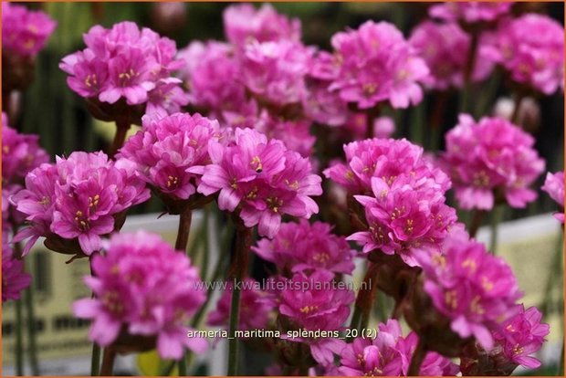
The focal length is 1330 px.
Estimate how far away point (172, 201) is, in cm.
22.6
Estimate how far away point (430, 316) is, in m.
0.20
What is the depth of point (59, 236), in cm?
22.5
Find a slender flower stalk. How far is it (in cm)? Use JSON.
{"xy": [235, 292], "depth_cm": 23.7}
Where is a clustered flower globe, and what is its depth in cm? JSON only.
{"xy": [78, 201], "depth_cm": 22.3}
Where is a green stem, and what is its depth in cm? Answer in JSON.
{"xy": [31, 331], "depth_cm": 29.4}
